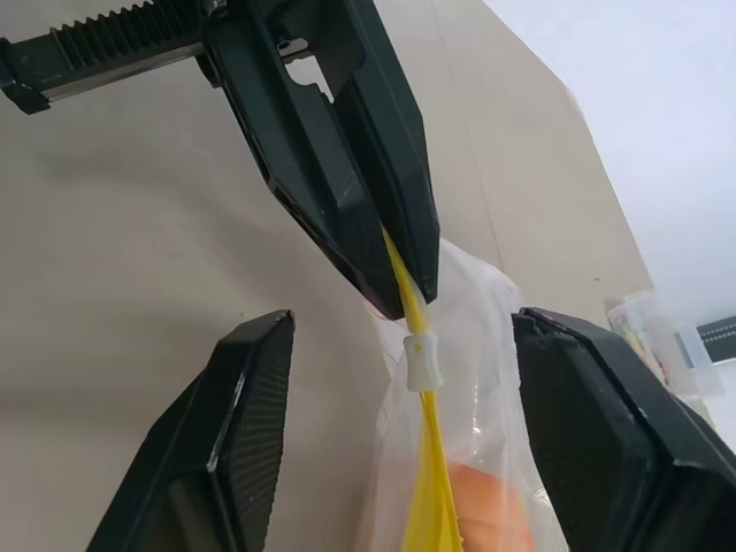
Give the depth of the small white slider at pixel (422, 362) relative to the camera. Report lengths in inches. 4.0 inches
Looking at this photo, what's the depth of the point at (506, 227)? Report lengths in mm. 353 millimetres
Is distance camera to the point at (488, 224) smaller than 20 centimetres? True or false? false
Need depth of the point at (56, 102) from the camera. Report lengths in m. 0.134 metres
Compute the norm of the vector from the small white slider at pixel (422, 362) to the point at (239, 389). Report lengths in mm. 46 millimetres
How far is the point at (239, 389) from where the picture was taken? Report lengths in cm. 6.9 centimetres
